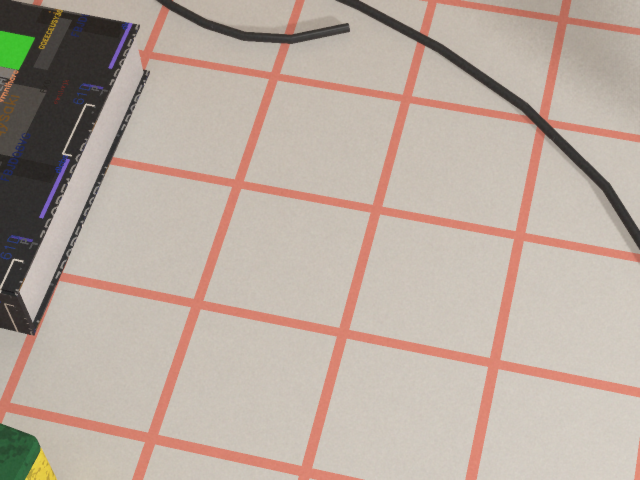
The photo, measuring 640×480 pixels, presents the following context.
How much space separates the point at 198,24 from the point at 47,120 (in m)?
0.08

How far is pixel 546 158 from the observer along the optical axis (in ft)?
1.61

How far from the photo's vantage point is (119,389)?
1.461 feet

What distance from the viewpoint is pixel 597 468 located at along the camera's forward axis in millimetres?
425

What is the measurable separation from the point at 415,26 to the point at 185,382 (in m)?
0.17

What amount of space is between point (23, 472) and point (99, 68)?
0.16 meters

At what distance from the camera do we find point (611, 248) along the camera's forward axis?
1.535ft

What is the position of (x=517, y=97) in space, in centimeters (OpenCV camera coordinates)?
(7.3, -5.3, 50.1)

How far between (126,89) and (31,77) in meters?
0.04

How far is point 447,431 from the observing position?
433 millimetres

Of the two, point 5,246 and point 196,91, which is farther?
point 196,91

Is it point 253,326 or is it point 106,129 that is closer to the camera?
point 253,326

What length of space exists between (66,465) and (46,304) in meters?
0.06

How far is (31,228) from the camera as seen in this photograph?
1.471ft

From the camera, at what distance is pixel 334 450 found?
0.43m

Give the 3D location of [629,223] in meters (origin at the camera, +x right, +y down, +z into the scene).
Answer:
(0.107, -0.006, 0.469)

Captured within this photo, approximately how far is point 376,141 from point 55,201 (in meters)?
0.12

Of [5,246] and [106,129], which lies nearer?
[5,246]

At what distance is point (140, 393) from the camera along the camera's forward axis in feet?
1.46

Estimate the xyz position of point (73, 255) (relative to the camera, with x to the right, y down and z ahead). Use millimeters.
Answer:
(-86, 5, 474)

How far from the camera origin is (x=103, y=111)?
48.3 cm
